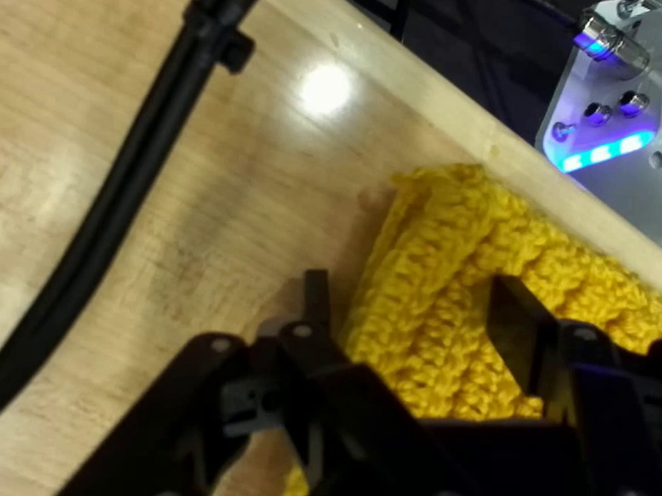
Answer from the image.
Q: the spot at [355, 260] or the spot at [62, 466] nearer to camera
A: For the spot at [355, 260] versus the spot at [62, 466], closer to the camera is the spot at [62, 466].
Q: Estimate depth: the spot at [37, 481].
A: The camera sees the spot at [37, 481] at a depth of 0.141 m.
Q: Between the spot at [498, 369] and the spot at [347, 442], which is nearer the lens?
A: Out of the spot at [347, 442] and the spot at [498, 369], closest to the camera is the spot at [347, 442].
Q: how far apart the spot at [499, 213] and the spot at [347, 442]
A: The distance separating the spot at [499, 213] and the spot at [347, 442] is roughly 0.102 m.
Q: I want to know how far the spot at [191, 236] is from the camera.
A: The spot at [191, 236] is at a depth of 0.158 m.
